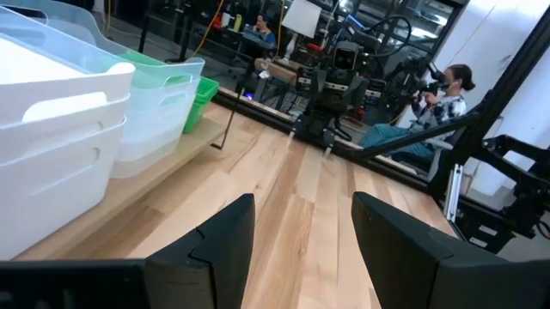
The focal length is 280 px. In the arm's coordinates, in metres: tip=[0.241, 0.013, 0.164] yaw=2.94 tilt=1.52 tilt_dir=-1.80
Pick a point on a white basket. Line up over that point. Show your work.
White basket: at (54, 181)
Going straight down, the gripper lands: below the picture
Gap right in the picture ~ -0.140 m
Gap up in the picture ~ 0.072 m
Picture right, in the arm's axes = (cos(yaw), sin(yaw)) = (cos(2.94), sin(2.94)) = (-0.980, 0.200)
Picture up, in the arm's axes = (-sin(yaw), cos(yaw)) = (-0.200, -0.980)
Move = gap right * picture right + gap up * picture up = -0.140 * (-0.980, 0.200) + 0.072 * (-0.200, -0.980) = (0.123, -0.099) m
Goal = tip + move = (0.241, 0.013) + (0.123, -0.099) = (0.364, -0.086) m
Distance to move = sqrt(0.123**2 + (-0.099)**2) = 0.158 m
Lined up before the move (within 0.02 m)? 0.158 >= 0.02, so no
